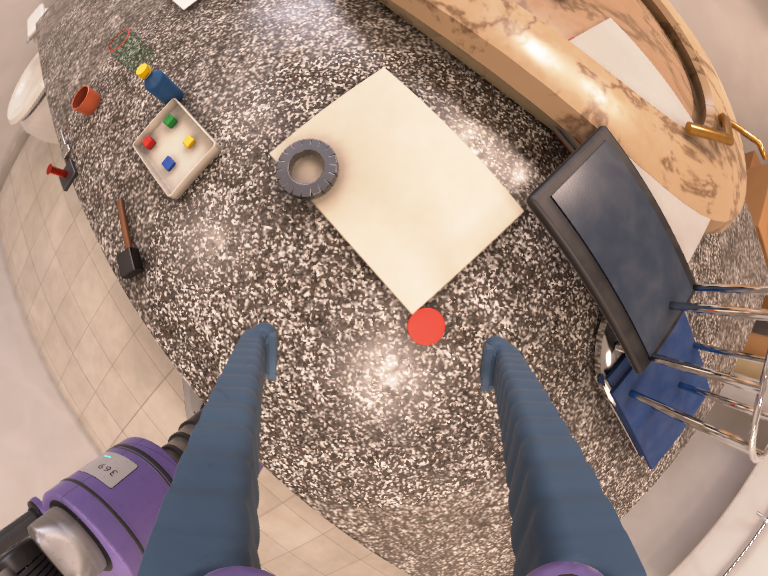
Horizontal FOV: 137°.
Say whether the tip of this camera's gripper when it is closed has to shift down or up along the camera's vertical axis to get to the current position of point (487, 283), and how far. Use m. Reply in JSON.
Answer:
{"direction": "up", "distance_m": 0.071}

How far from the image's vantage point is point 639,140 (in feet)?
1.253

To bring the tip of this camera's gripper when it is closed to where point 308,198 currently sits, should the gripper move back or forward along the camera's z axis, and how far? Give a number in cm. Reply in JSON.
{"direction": "forward", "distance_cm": 18.5}

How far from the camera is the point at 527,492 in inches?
3.00

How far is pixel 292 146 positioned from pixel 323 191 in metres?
0.095

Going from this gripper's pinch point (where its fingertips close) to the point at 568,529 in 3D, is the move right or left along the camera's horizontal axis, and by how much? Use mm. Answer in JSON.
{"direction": "right", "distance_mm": 46}

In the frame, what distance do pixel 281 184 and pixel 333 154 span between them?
0.094 metres

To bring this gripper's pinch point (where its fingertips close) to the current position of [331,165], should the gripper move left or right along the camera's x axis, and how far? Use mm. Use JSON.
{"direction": "left", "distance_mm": 78}

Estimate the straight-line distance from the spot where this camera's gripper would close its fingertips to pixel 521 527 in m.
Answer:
0.229

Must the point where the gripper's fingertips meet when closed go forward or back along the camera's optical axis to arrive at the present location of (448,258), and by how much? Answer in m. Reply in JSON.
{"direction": "forward", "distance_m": 0.204}

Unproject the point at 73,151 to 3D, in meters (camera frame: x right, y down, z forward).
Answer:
(-0.781, -0.343, 0.487)

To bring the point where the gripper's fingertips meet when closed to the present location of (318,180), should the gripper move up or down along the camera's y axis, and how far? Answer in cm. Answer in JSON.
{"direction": "up", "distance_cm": 22.9}

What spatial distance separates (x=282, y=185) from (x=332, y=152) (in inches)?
3.69

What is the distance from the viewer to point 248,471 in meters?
0.077

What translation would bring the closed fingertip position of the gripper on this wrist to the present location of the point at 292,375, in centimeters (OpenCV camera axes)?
(-15.1, 8.4, 22.0)

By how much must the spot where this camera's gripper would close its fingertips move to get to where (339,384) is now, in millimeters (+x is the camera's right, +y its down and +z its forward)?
(-71, 98, 222)

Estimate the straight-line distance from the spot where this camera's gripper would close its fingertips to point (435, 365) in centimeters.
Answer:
25.1

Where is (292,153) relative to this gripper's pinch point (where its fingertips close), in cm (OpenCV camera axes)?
(-14.2, -27.7, 17.2)

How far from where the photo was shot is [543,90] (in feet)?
1.303

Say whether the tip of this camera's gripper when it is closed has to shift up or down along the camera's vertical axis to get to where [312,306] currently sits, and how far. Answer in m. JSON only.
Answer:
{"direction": "up", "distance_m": 0.033}
